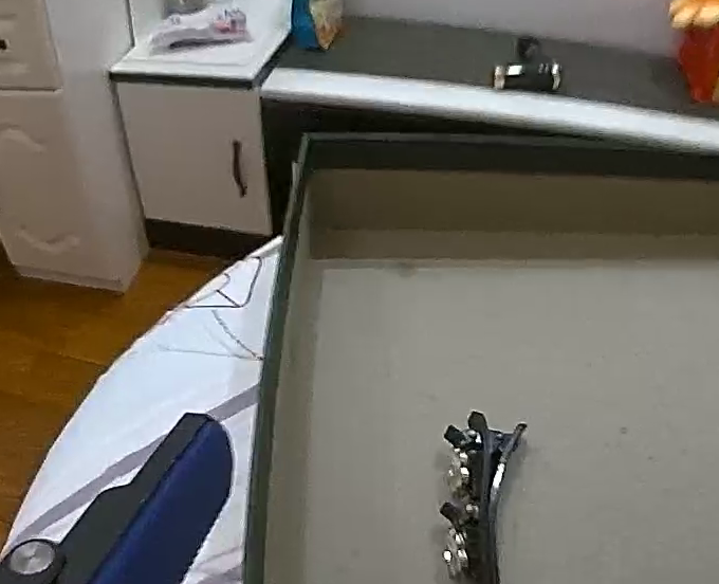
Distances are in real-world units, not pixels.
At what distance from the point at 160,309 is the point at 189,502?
124.6cm

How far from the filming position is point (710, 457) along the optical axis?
0.233 m

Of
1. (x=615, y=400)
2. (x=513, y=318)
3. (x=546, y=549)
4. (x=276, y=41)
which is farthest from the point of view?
(x=276, y=41)

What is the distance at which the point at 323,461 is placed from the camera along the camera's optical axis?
24.2 cm

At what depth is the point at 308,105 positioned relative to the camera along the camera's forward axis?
1095 millimetres

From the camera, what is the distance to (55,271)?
1309 mm

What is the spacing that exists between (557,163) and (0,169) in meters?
1.161

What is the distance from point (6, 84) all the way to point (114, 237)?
0.389 metres

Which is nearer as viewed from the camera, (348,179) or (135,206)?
(348,179)

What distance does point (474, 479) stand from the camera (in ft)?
0.722

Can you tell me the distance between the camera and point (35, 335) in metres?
1.234

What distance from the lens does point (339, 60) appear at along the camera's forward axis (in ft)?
3.812

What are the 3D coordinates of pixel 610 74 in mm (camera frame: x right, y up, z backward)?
(479, 422, -1147)

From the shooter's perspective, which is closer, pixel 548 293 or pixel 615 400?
pixel 615 400

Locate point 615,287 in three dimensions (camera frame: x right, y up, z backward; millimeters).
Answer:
(125, 1, -304)

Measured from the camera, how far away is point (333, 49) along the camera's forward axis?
120.2cm

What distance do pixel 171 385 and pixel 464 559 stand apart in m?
0.141

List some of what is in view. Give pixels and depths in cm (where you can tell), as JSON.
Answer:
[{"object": "hair clip", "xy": [479, 539], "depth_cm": 20.7}, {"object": "shallow box", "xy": [290, 344]}]
